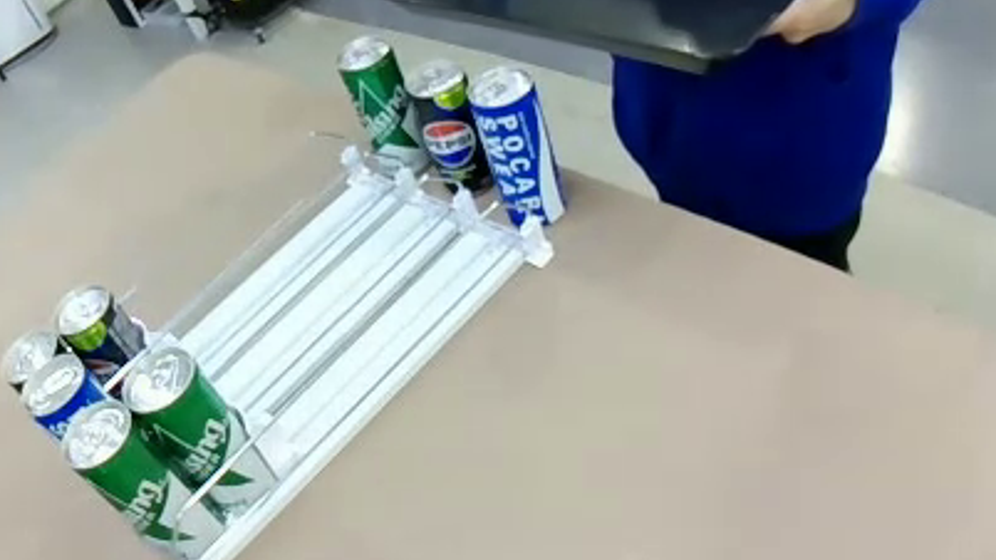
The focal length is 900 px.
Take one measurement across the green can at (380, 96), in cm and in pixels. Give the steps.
Physical span ~ 13.0 cm
Edge pixels: (358, 38), (407, 168)
Span in pixels = sqrt((407 - 358)**2 + (168 - 38)**2) = 139 px
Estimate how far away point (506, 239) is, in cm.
72.6
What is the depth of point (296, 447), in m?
0.661
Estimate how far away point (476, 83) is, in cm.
67.4
